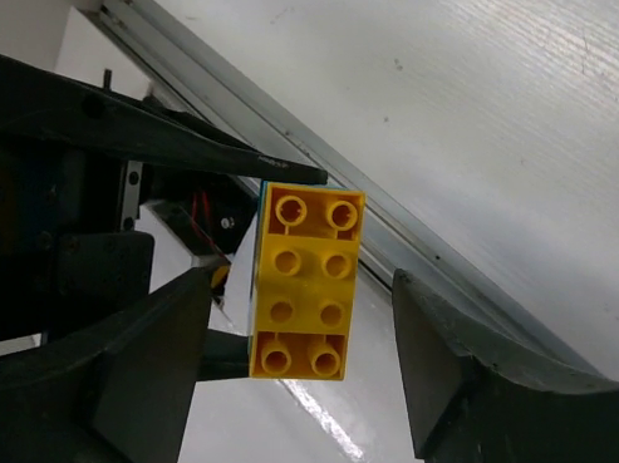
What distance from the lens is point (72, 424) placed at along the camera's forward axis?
0.069 m

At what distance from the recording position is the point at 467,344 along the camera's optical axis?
0.088 m

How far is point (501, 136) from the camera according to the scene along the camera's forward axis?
1.038ft

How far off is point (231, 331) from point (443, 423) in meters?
0.447

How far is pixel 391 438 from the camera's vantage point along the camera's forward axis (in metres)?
0.403

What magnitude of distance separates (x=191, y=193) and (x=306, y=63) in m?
0.179

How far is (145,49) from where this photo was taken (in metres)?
0.552

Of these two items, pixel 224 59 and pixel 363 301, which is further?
pixel 224 59

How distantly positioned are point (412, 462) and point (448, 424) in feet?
1.144

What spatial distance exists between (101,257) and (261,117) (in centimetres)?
28.3

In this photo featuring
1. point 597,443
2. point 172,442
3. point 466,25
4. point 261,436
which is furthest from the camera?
point 261,436

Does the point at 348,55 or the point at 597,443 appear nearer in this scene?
the point at 597,443

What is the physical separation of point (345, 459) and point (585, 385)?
1.364 feet

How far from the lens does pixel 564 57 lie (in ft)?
0.942

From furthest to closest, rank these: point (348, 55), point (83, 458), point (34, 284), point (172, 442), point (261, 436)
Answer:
point (261, 436)
point (348, 55)
point (34, 284)
point (172, 442)
point (83, 458)

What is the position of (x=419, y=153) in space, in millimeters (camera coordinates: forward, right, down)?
(355, 80, -57)

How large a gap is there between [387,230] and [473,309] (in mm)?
88

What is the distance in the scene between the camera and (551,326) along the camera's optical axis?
31.5 cm

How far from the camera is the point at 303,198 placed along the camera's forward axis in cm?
15.9

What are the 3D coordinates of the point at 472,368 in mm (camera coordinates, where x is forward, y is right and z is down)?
(77, 25, 21)

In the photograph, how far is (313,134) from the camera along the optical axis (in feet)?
1.356

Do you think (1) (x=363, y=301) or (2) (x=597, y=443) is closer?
(2) (x=597, y=443)

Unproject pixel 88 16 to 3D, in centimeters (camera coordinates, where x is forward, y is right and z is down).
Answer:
(60.0, -27.3, -26.5)
